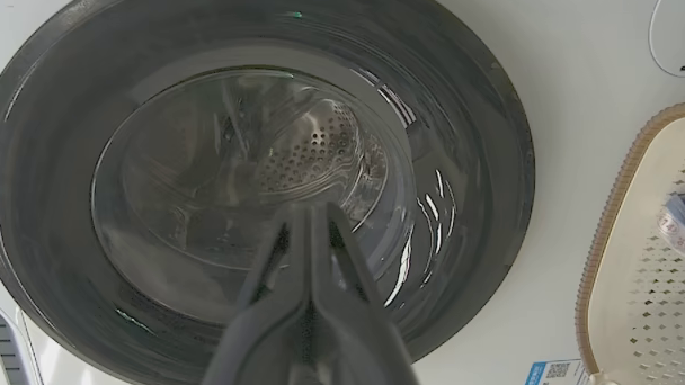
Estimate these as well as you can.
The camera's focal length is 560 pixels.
I'm trying to tell which is farther from the camera, the spot at (159, 251) or the spot at (460, 119). Reply in plain English. The spot at (159, 251) is deeper.
At what distance from the camera does the spot at (522, 233) appear? A rough figure will do. Reply in plain English. 50 cm.
Give the depth of the spot at (199, 318) relative to the camera. A rough figure will do. Reply in plain English. 56 cm from the camera.
Is the spot at (154, 343) out past 29 cm from the camera? yes
How much distance separates the camera from the spot at (574, 182)? A rough figure will do. Reply in plain English. Its depth is about 52 cm.
